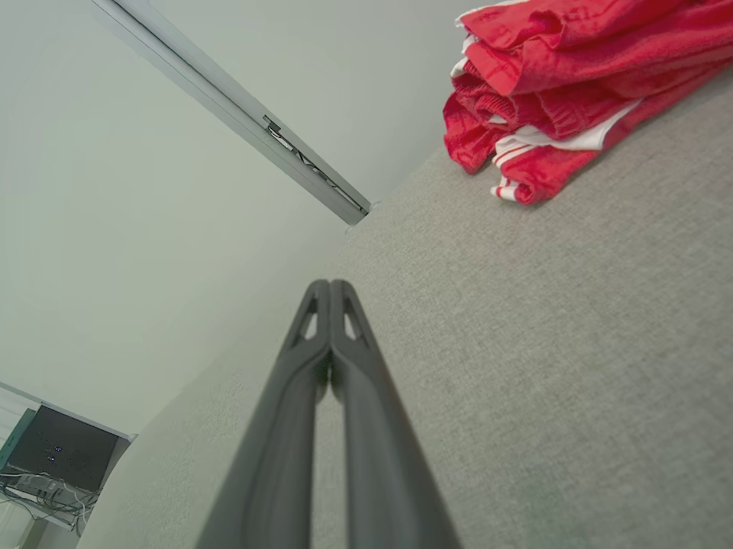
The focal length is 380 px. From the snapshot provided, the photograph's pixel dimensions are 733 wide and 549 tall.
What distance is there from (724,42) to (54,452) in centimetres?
258.2

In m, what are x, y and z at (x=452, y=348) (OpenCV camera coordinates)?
(0.050, 0.043, 0.225)

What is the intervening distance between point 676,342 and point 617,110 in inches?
5.50

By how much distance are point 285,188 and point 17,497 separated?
6.922 ft

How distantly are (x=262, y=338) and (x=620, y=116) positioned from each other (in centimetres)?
38.9

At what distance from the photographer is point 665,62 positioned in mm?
199

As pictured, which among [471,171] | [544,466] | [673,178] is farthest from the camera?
[471,171]

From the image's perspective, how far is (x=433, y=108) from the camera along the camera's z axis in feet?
2.208

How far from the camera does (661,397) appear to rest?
147 mm

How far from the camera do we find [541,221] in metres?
0.236

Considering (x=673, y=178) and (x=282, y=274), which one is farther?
(x=282, y=274)

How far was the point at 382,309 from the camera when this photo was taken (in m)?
0.296

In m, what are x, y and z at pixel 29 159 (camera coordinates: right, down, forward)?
(-0.629, -0.215, 0.628)

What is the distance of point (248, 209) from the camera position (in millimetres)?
736

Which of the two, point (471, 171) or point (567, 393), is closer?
point (567, 393)

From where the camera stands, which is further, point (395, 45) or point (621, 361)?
point (395, 45)

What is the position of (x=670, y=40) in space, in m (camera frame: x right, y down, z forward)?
(0.154, -0.119, 0.193)

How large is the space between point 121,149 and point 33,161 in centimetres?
17.3

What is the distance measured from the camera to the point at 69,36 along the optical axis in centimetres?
53.5

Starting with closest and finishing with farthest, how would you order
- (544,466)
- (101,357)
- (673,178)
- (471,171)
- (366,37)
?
(544,466)
(673,178)
(471,171)
(366,37)
(101,357)

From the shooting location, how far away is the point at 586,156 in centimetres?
23.0

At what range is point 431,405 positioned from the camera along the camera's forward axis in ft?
0.697

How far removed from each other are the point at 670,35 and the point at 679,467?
20.4 cm
